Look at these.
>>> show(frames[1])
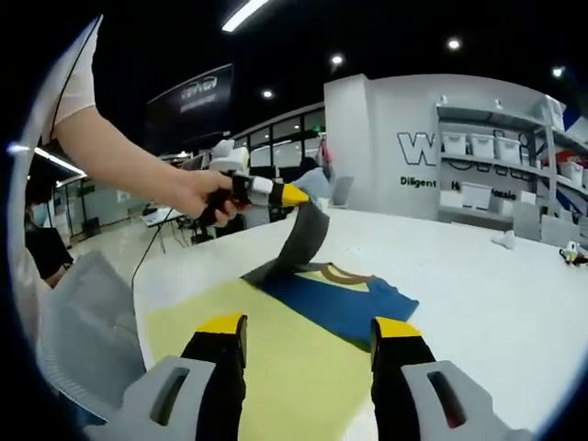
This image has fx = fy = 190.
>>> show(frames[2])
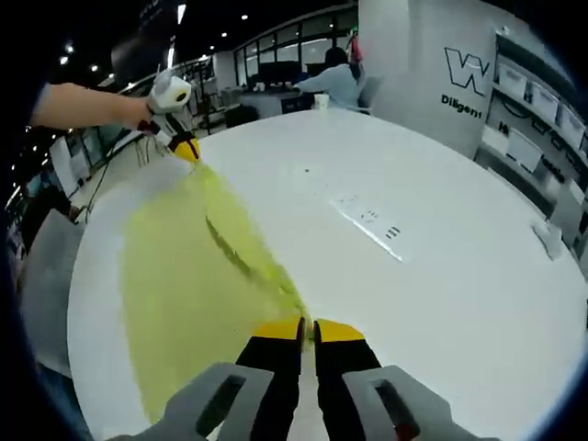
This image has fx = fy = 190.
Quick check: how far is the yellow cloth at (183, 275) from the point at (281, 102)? ~84.6 in
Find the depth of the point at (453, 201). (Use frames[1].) ~62.0 in
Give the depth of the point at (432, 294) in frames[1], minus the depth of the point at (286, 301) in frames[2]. 5.6 in
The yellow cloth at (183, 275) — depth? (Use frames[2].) ~7.8 in
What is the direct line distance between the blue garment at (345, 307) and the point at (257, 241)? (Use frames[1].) ~18.3 in
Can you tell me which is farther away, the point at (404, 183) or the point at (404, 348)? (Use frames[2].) the point at (404, 183)
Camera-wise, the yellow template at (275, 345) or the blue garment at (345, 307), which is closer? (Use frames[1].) the yellow template
